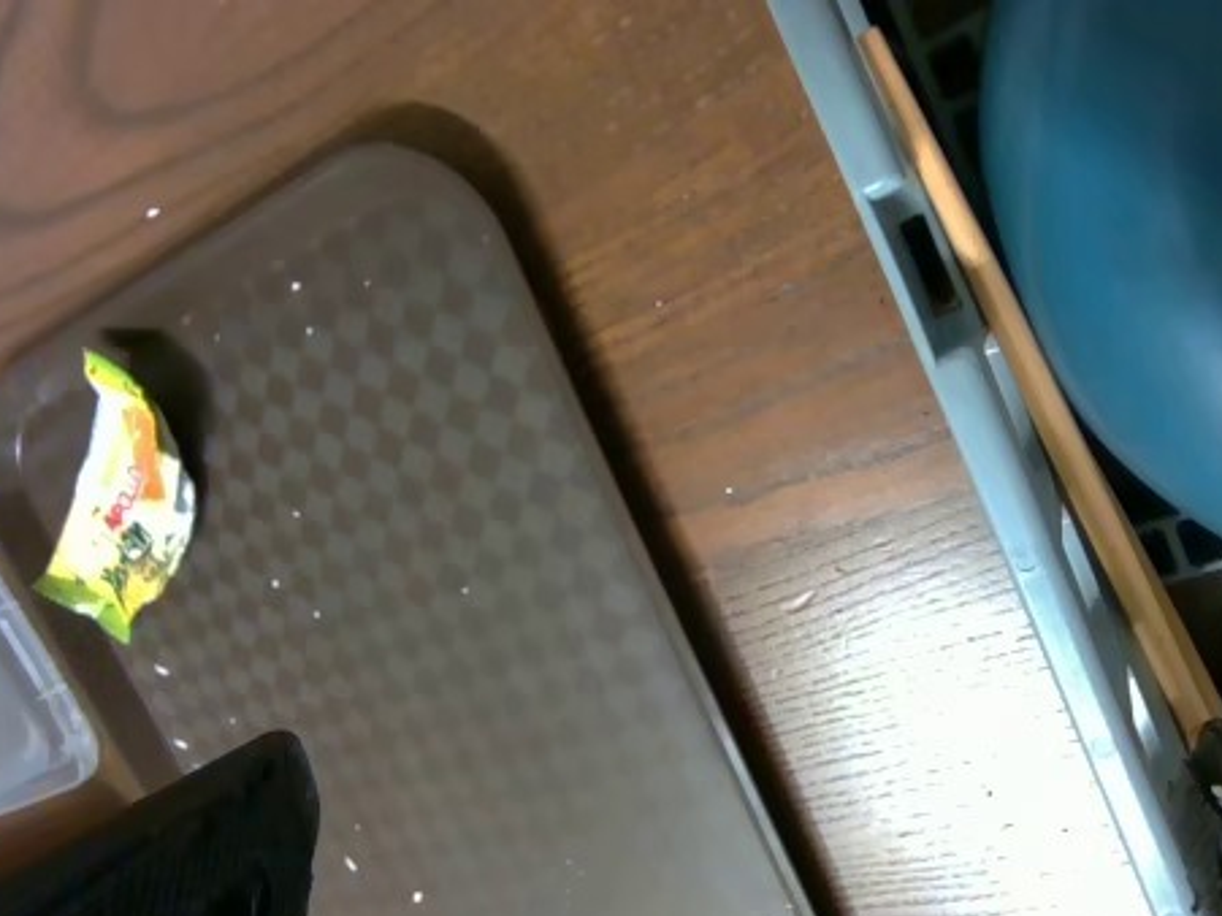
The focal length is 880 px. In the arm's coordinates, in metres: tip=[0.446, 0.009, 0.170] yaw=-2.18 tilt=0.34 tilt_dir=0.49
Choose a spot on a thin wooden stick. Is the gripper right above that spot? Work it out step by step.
Thin wooden stick: at (1158, 624)
Where the gripper would land: (918, 443)
Offset right in the image ≈ 0.060 m
Offset up in the image ≈ -0.023 m
Image right, in the arm's axes = (cos(yaw), sin(yaw)) = (cos(-2.18), sin(-2.18)) = (-0.572, -0.820)
Image up, in the arm's axes = (-sin(yaw), cos(yaw)) = (0.820, -0.572)
Move = offset right × image right + offset up × image up = 0.060 × (-0.572, -0.820) + (-0.023) × (0.820, -0.572) = (-0.053, -0.036) m
Goal = tip + move = (0.446, 0.009) + (-0.053, -0.036) = (0.393, -0.027) m
Distance to move = √((-0.053)² + (-0.036)²) = 0.064 m
Lined up (within 0.02 m)? 0.064 ≥ 0.02, so no
